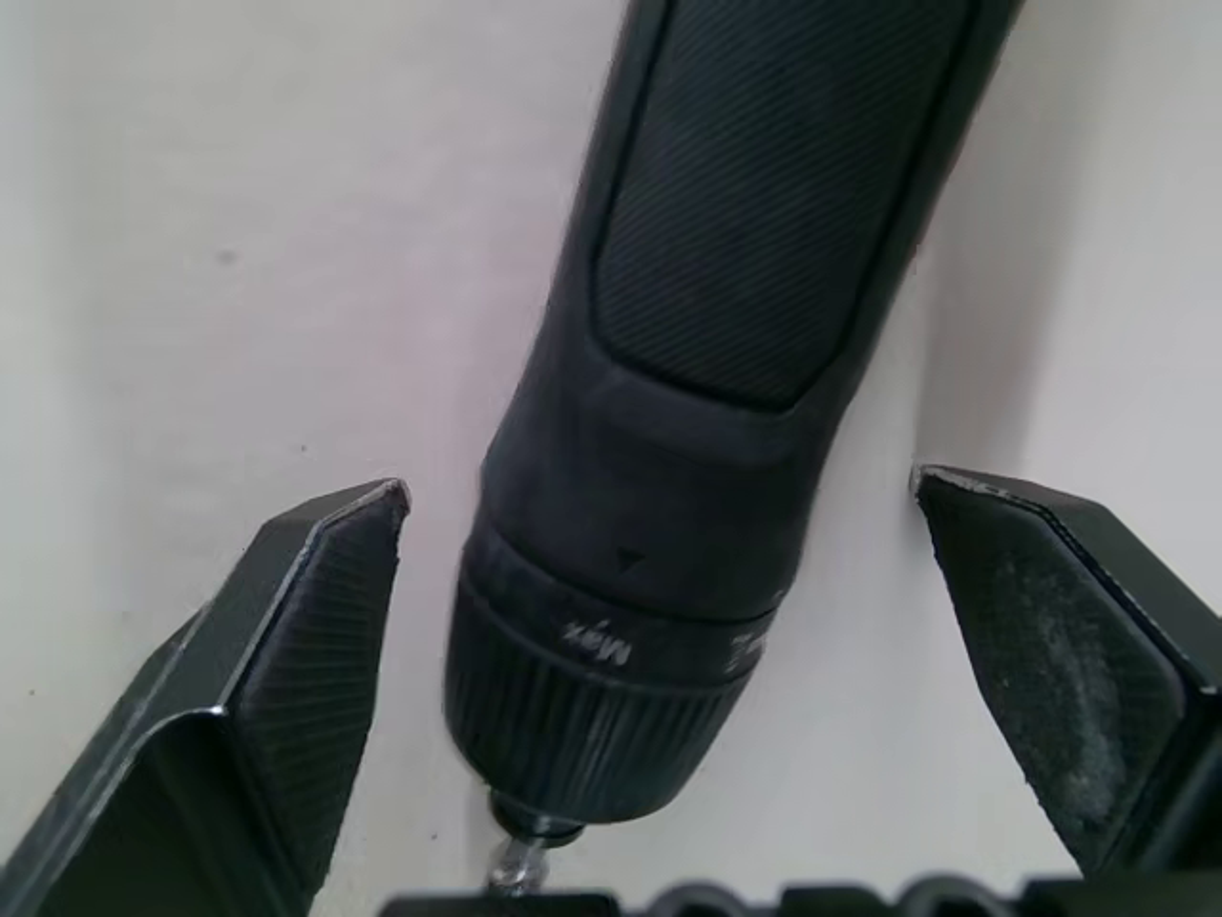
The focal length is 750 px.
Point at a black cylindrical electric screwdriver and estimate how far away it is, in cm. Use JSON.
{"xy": [778, 138], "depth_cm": 6.9}
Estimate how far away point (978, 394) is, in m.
0.098
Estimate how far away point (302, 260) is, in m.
0.100
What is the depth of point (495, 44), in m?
0.087
